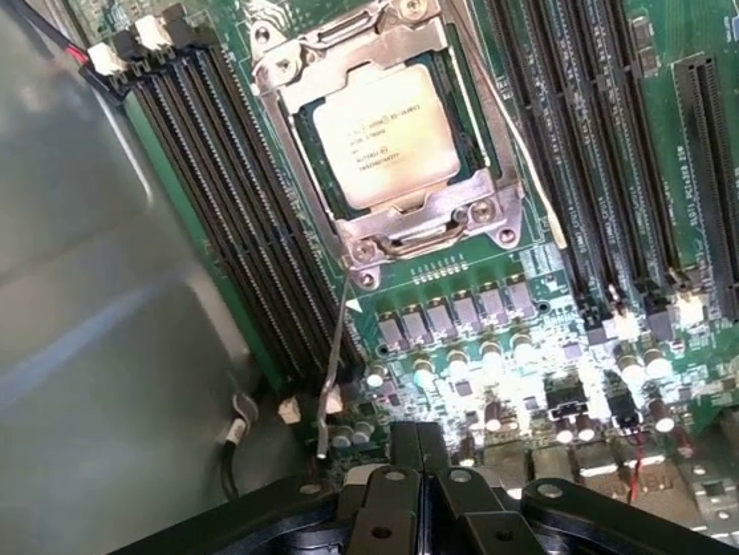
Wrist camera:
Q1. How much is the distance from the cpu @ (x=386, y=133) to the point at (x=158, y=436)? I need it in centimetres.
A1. Just about 12.9cm.

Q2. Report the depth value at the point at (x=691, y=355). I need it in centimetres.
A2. Roughly 19.6cm.

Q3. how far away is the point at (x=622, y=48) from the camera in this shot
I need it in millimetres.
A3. It's about 161mm away.

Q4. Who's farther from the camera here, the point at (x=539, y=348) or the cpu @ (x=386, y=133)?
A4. The point at (x=539, y=348) is more distant.

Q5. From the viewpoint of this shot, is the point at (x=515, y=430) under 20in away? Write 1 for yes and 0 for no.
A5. 1

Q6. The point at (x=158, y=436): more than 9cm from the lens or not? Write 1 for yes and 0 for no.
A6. 1

